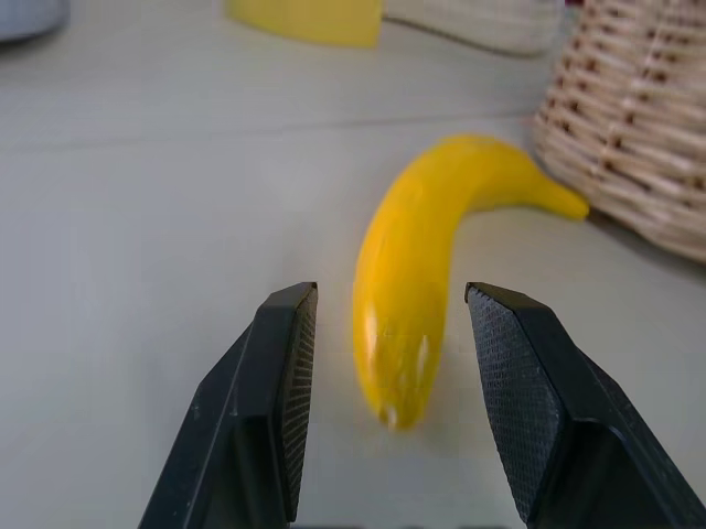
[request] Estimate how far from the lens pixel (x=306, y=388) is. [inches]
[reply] Somewhere near 3.2 inches.
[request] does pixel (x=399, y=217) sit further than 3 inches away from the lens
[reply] yep
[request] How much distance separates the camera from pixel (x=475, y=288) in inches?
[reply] Depth: 4.3 inches.
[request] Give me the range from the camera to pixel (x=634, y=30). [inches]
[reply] Approximately 6.7 inches.
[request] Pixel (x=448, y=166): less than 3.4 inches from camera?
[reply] nope
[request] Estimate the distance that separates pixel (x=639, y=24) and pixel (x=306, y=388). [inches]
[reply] ~7.5 inches
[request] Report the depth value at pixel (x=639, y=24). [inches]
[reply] Maybe 6.6 inches.
